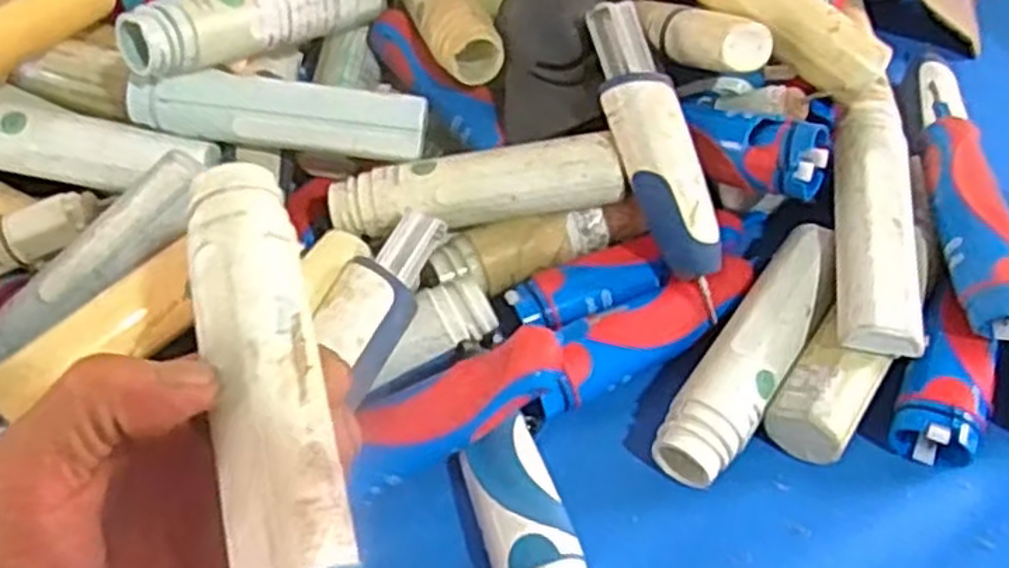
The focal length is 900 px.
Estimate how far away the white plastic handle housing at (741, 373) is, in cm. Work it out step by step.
Edges: (831, 230), (673, 479)
True span ≈ 13.2 cm
Apparent span = sqrt((831 - 673)^2 + (479 - 230)^2) = 295 px
Distance = focal length * true span / apparent span = 900 * 13.2 / 295 = 40.3 cm
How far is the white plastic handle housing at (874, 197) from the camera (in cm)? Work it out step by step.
Edges: (883, 72), (894, 358)
True span ≈ 13.3 cm
Apparent span = sqrt((894 - 883)^2 + (358 - 72)^2) = 286 px
Distance = focal length * true span / apparent span = 900 * 13.3 / 286 = 41.9 cm
